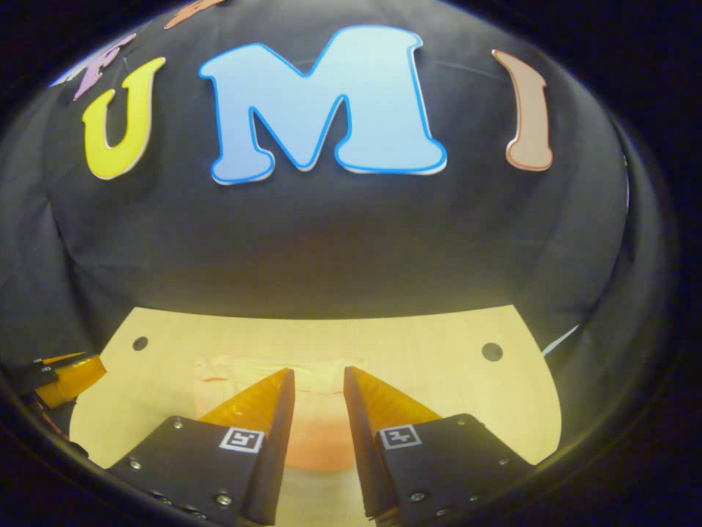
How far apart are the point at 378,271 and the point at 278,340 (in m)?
0.31

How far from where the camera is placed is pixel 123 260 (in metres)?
0.40

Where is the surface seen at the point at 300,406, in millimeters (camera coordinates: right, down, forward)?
(-87, 311, 365)

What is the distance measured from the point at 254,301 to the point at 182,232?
0.831 ft

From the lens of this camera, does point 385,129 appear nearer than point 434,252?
Yes

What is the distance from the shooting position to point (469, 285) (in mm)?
523

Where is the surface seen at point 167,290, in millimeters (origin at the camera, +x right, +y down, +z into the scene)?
(-490, 80, 485)

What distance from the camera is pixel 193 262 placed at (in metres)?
0.44

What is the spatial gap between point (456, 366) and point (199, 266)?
642mm

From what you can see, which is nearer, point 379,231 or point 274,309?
point 379,231

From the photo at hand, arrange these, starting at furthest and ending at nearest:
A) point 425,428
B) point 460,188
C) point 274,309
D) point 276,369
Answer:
point 274,309, point 276,369, point 460,188, point 425,428

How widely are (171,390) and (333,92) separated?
73.5cm

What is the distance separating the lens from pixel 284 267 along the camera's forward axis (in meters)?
0.47

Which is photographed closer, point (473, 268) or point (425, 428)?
point (425, 428)

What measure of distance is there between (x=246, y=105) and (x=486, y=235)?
52.2 cm

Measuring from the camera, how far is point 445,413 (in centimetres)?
34.5

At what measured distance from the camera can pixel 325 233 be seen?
1.378 ft

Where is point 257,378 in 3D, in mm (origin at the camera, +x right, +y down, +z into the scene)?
(-194, 283, 422)

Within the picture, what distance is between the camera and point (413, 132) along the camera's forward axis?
30.5 cm

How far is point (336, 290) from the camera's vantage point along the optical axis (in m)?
0.51

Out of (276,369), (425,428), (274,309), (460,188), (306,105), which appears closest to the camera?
(425,428)

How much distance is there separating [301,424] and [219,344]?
1.050 ft

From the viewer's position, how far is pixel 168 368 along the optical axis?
0.39 m
